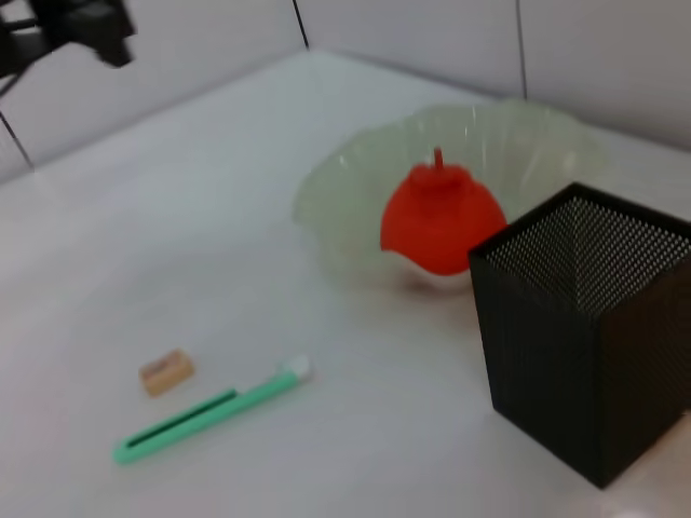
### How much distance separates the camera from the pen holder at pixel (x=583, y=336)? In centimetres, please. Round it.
about 25cm

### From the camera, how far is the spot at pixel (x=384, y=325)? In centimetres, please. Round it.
about 43cm

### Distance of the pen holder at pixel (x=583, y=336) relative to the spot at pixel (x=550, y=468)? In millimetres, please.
about 99mm

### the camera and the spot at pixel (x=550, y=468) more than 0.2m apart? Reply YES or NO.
YES

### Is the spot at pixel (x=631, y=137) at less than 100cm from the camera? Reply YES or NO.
YES

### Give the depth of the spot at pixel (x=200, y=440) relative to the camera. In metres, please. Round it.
about 0.39m

